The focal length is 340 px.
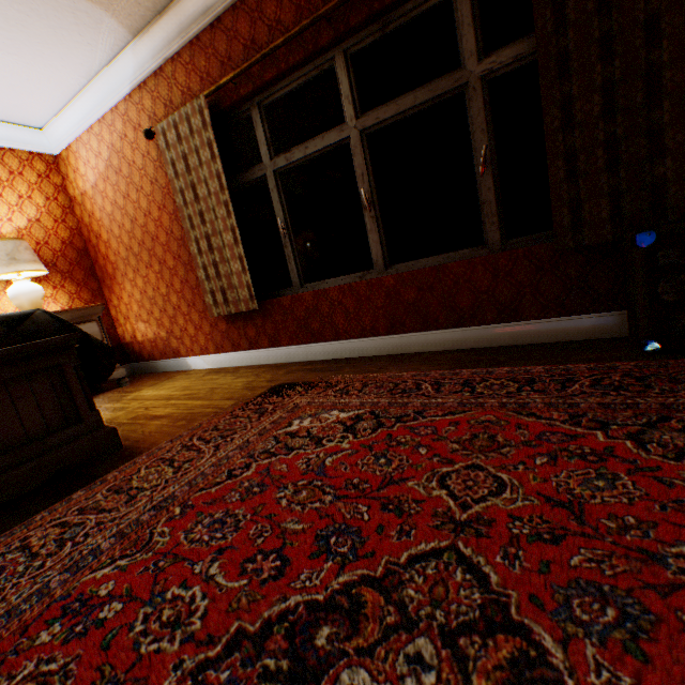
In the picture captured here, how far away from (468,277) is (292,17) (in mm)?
2317

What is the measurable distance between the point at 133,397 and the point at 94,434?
5.16ft

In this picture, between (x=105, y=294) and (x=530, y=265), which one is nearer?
(x=530, y=265)

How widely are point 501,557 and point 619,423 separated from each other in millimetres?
750

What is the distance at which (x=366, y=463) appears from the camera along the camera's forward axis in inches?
50.4

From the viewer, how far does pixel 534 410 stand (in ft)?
4.60

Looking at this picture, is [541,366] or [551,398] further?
[541,366]

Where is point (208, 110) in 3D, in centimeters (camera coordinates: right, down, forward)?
(-116, -201, 296)

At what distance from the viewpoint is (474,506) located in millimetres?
962

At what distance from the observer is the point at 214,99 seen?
9.97 ft

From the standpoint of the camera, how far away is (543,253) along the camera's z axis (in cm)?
220

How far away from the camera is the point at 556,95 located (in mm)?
1888

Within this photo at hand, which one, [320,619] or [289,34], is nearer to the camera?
[320,619]

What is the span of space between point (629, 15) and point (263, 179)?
261 cm

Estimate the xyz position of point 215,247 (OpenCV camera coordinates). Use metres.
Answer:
(-1.25, -0.94, 3.38)

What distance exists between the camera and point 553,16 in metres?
1.80

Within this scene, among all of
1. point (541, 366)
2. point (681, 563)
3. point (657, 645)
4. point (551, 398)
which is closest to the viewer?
point (657, 645)

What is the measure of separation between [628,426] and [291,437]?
135 centimetres

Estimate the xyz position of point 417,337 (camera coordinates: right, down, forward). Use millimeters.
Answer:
(604, -39, 2742)

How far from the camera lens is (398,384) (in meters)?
2.10

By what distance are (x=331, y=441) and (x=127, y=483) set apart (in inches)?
38.1

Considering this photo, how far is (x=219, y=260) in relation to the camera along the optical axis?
341cm

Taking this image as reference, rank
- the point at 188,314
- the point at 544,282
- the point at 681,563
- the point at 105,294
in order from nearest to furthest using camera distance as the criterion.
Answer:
the point at 681,563
the point at 544,282
the point at 188,314
the point at 105,294
